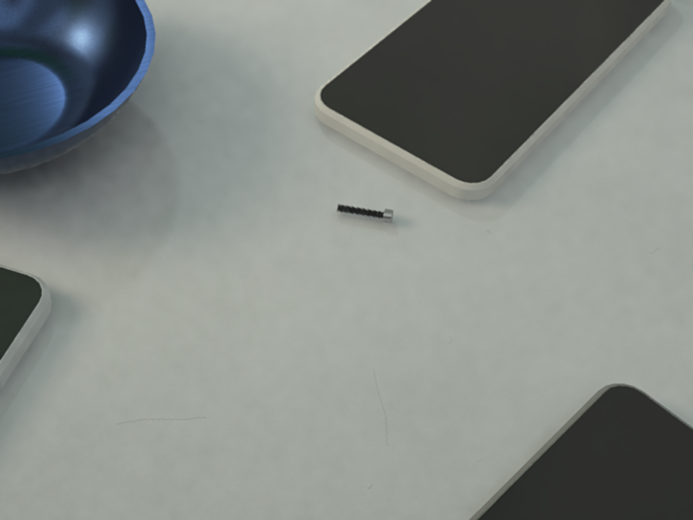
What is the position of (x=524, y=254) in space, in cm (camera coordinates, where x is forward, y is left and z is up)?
(37.5, -6.0, 0.2)

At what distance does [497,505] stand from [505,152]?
141 mm

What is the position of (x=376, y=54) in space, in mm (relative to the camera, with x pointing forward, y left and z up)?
(427, -12, 79)

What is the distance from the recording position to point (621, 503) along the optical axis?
306 mm

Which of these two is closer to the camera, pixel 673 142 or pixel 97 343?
pixel 97 343

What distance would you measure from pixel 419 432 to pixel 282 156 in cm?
12.3

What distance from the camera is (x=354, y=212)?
0.380 metres

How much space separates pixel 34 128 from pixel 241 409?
0.138 m

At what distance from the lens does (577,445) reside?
1.041 feet

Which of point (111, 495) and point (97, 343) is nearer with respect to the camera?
point (111, 495)

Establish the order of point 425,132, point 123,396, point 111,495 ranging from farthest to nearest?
point 425,132, point 123,396, point 111,495

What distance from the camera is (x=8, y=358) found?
326mm

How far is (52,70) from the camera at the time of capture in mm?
415

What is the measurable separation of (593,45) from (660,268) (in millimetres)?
109

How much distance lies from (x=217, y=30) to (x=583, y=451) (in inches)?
8.99

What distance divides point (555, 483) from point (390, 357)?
0.065 meters

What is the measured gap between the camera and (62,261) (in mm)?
361

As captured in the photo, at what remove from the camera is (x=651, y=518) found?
0.996ft

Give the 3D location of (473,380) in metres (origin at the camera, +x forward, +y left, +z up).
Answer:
(0.340, -0.039, -0.037)

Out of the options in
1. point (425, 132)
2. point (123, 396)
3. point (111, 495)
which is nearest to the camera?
point (111, 495)

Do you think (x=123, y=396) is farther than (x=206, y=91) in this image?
No

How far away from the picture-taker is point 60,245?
36.6 cm

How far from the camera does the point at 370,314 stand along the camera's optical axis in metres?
0.354
